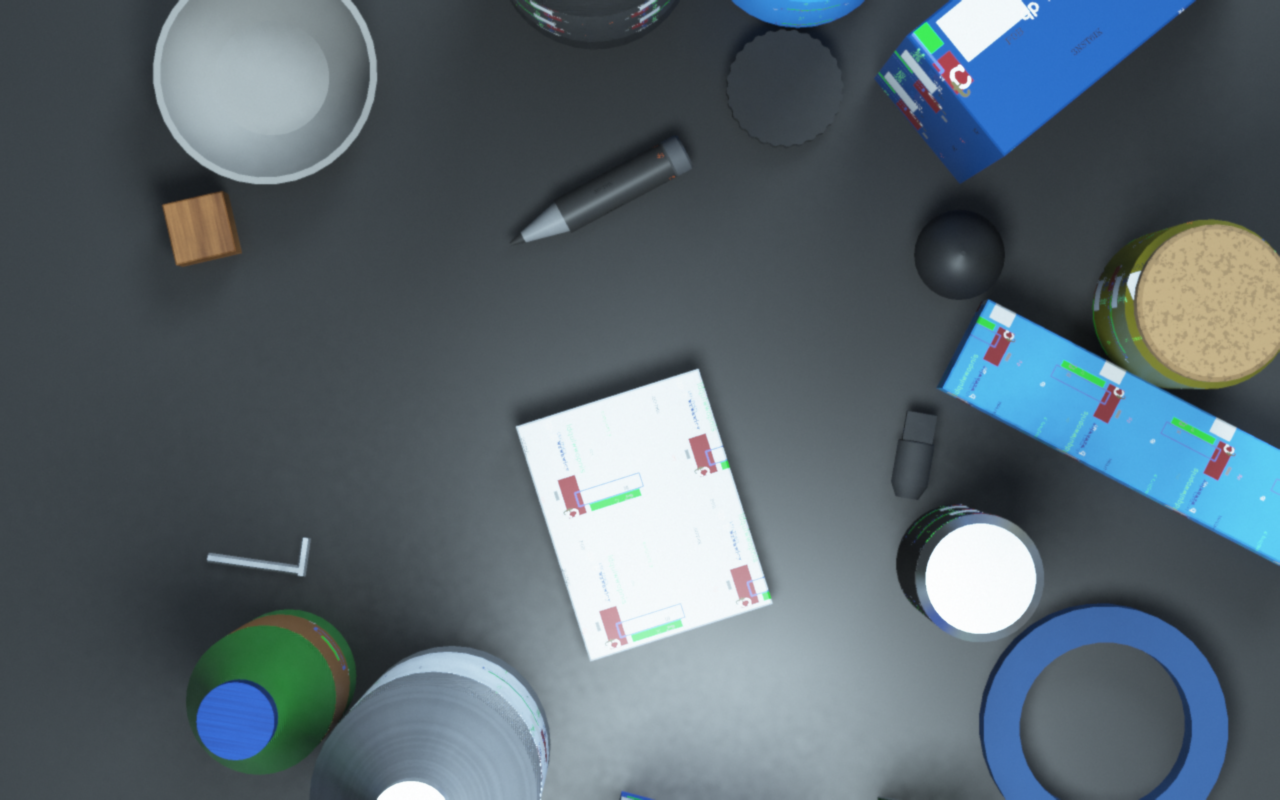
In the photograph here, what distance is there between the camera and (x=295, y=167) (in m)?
1.73

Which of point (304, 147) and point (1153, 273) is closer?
point (1153, 273)

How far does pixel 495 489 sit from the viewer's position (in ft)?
5.74

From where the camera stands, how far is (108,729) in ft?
5.75

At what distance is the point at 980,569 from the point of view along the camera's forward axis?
63.65 inches

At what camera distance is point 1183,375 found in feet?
5.29

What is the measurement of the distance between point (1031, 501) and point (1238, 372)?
0.17m

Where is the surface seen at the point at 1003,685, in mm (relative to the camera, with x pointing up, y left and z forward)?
(-125, -160, 1727)

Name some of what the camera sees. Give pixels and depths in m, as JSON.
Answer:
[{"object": "ball", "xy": [959, 254], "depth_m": 1.710}]

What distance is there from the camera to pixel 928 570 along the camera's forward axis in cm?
161.7

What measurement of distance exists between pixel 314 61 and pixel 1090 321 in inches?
14.33

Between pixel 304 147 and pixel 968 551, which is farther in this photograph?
pixel 304 147

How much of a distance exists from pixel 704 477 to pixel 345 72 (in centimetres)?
24.0

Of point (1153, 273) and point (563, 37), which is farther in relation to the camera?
point (563, 37)

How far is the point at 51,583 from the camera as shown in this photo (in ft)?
5.75

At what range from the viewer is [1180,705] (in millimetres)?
1751

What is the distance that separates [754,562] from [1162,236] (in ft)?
0.78

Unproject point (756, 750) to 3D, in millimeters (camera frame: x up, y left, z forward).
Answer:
(-156, -52, 1751)
